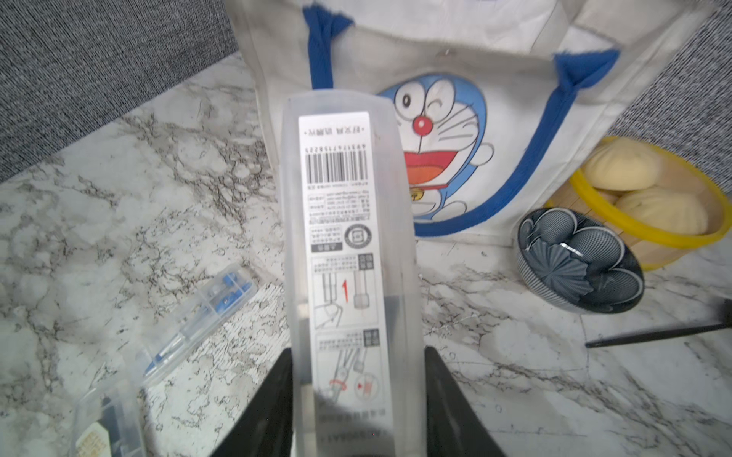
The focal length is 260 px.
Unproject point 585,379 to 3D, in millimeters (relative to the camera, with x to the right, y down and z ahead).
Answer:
(226, 146, 253)

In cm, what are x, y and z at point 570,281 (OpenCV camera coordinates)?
(24.5, 6.4, 29.3)

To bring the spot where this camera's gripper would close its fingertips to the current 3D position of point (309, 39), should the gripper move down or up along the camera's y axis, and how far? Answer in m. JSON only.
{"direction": "up", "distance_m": 0.151}

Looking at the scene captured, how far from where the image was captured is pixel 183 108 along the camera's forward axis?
1.605ft

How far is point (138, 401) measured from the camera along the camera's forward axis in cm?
23.6

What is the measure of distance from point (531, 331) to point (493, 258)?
8.4cm

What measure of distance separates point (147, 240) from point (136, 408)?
18.2 cm

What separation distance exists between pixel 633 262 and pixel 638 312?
7.7cm

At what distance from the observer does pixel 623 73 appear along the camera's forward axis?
18.8cm

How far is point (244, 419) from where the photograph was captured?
0.217ft

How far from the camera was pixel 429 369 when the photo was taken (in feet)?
0.262

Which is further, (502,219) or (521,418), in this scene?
(502,219)

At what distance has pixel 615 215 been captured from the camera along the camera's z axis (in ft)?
0.943

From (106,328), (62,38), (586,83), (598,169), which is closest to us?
(586,83)

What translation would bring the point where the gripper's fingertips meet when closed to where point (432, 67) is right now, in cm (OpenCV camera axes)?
(5.1, -14.8, 7.9)

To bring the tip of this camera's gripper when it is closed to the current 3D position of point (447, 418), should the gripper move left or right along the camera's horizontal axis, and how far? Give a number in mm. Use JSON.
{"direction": "right", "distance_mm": 24}

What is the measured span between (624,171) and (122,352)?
0.594 meters

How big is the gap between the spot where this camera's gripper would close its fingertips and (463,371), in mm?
211

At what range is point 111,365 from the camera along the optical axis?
0.831 feet

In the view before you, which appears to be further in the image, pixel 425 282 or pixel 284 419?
pixel 425 282

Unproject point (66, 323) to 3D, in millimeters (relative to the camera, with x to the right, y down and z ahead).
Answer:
(-310, 102, 273)

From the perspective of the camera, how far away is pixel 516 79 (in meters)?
0.179

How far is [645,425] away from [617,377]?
0.036 metres

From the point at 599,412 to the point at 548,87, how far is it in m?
0.277

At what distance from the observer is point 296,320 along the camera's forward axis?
0.239 ft

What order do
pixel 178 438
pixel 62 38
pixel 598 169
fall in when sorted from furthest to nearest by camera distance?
pixel 62 38, pixel 598 169, pixel 178 438

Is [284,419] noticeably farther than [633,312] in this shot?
No
